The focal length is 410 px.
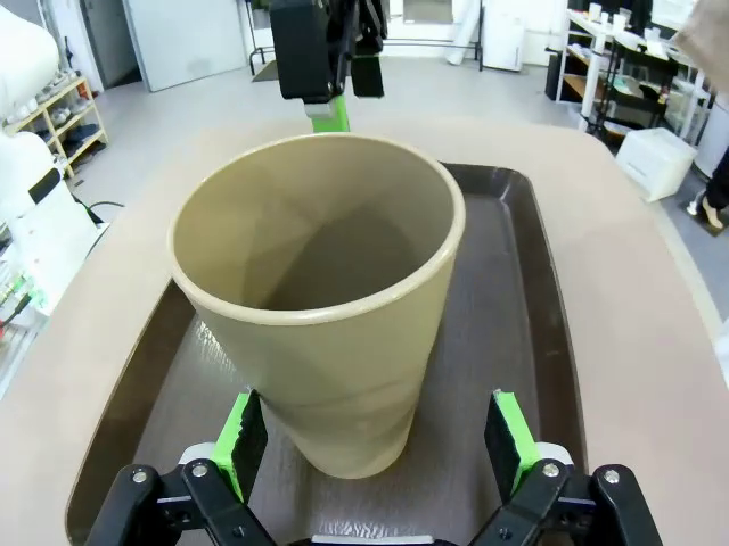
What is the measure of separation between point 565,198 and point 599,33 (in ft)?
7.651

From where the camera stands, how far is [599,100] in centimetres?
214.5

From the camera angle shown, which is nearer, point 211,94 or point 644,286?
point 644,286

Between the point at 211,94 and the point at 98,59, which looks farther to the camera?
the point at 98,59

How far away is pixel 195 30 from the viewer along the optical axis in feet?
10.260

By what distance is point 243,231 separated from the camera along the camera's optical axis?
13.9cm

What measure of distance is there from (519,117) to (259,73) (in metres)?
2.333

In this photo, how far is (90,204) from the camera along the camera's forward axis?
2.070 meters

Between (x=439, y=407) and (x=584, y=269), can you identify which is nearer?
(x=439, y=407)

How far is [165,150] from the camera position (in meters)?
2.419

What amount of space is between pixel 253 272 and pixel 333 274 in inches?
1.30

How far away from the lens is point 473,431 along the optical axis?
227 mm

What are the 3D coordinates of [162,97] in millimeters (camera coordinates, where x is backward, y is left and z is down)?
(-3257, 1931, -1731)

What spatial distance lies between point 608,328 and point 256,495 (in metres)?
0.266

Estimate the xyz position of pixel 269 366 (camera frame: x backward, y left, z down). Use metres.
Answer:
(-0.103, 0.026, 0.022)

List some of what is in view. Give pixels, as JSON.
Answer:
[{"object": "tan cup", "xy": [325, 296]}]

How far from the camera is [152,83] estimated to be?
3.387 meters

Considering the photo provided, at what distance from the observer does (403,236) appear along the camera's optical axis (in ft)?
0.464
